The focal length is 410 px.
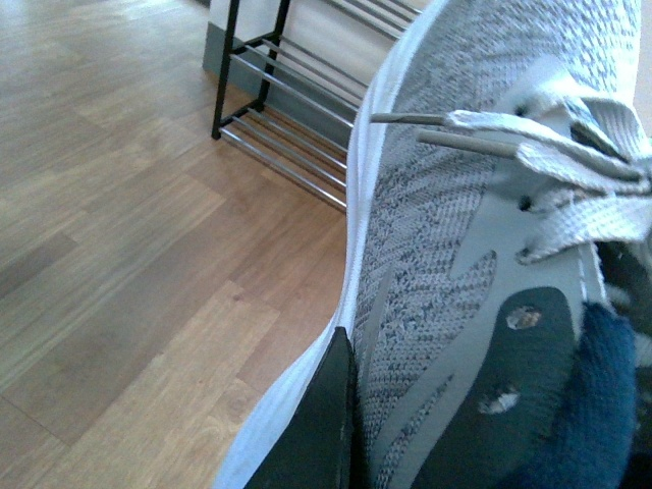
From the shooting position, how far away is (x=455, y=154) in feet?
0.302

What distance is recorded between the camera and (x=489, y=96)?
0.102 meters

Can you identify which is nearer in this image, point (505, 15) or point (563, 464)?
point (563, 464)

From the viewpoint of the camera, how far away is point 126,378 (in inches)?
20.60

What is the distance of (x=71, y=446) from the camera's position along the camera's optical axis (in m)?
0.459

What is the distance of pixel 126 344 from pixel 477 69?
571mm

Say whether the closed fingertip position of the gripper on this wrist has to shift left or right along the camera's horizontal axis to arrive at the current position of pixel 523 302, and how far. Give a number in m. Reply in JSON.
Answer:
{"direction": "right", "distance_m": 0.025}

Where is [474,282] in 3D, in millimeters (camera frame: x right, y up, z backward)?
(27, -6, -74)

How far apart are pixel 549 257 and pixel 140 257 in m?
0.668

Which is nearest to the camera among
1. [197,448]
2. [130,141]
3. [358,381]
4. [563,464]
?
[563,464]

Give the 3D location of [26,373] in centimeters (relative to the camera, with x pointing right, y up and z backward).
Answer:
(-36.6, -15.1, -49.0)

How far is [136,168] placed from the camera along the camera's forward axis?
2.522ft

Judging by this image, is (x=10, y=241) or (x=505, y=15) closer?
(x=505, y=15)

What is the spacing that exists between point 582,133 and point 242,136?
935 millimetres

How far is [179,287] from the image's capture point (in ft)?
2.079

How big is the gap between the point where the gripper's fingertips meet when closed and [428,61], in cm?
8.8

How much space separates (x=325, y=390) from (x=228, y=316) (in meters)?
0.581

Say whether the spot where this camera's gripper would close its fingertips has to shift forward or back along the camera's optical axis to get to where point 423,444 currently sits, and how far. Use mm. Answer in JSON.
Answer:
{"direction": "back", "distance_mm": 38}

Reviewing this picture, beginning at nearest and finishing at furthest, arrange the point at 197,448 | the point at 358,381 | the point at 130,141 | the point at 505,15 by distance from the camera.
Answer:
1. the point at 358,381
2. the point at 505,15
3. the point at 197,448
4. the point at 130,141

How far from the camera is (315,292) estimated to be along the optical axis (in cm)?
71.5

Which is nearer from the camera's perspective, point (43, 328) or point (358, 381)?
point (358, 381)

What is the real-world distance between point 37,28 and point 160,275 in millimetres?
787

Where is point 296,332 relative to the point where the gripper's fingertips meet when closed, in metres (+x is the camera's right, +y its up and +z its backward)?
(-0.055, -0.111, -0.550)

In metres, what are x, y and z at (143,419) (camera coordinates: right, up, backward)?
(-0.227, -0.210, -0.499)

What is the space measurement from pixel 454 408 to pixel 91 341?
588mm

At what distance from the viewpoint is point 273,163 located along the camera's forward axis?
89.7 cm

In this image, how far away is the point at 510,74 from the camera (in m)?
0.101
